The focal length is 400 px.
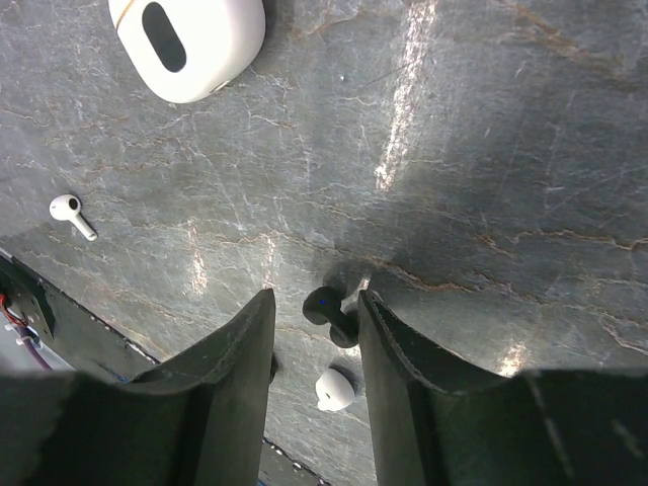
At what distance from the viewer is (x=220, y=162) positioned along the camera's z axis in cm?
16.1

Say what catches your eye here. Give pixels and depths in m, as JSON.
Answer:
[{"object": "black earbud", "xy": [329, 312], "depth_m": 0.153}, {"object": "white charging case", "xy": [187, 41], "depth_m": 0.112}]

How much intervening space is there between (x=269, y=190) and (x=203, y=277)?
0.078 meters

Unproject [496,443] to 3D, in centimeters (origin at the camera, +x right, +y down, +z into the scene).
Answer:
(1.9, 2.1, 4.2)

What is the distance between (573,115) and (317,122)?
7.1cm

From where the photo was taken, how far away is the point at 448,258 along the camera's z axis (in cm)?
12.5

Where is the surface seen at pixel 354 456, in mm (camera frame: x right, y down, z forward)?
(17, 111, 206)

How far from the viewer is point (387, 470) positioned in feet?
0.292

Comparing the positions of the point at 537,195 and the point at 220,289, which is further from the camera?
the point at 220,289

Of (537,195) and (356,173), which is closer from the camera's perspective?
(537,195)

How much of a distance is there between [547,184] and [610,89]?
0.024 metres

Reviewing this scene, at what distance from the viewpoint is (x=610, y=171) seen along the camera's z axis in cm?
9.2

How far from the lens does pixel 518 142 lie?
100mm

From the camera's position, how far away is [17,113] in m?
0.236

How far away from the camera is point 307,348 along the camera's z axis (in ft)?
0.610

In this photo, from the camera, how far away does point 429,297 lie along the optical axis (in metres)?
0.136

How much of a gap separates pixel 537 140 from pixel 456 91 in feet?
0.077

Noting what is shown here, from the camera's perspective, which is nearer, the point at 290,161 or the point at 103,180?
the point at 290,161
